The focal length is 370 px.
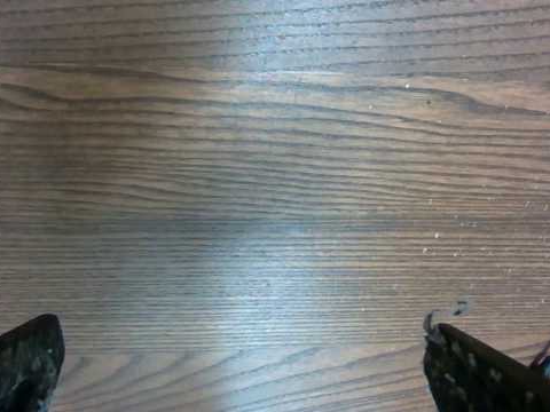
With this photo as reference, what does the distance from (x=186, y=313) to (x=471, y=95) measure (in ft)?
0.624

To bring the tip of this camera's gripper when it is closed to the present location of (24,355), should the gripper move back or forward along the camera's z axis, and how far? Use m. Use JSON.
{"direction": "back", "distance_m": 0.019}

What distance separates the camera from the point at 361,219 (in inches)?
8.13

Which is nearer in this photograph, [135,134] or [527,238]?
[135,134]

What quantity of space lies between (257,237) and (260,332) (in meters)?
0.066

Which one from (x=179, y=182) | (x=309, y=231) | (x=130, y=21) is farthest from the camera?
(x=309, y=231)

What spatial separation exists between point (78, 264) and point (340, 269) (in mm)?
145

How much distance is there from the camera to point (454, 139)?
0.644 feet

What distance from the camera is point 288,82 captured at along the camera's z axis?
6.78 inches

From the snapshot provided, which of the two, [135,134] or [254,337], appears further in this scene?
[254,337]

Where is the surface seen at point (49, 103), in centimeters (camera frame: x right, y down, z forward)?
(-10.1, -4.6, 15.9)

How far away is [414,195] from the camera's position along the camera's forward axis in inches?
8.10

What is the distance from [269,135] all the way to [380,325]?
0.466 feet

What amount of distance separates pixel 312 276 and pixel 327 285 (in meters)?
0.012

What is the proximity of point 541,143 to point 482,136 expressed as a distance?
0.113 feet

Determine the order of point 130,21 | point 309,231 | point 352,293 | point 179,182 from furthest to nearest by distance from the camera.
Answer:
point 352,293 → point 309,231 → point 179,182 → point 130,21

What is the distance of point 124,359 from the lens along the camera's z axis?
0.724ft

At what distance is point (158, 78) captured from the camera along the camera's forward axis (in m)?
0.163

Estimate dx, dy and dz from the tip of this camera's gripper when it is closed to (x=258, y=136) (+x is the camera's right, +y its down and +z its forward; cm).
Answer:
(-0.1, -6.7, 8.5)

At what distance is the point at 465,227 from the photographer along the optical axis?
219mm

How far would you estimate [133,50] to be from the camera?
0.157 meters

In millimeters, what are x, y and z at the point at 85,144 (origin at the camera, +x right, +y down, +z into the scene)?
(-89, -29, 168)

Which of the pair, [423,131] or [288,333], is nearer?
[423,131]

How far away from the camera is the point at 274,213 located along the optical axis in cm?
19.7

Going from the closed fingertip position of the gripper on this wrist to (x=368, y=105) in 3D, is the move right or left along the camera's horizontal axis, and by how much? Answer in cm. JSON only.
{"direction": "right", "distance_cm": 5.2}

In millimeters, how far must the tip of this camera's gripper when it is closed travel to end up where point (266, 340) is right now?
144

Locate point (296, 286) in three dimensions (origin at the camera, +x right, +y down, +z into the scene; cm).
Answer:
(1.2, 4.7, 21.8)
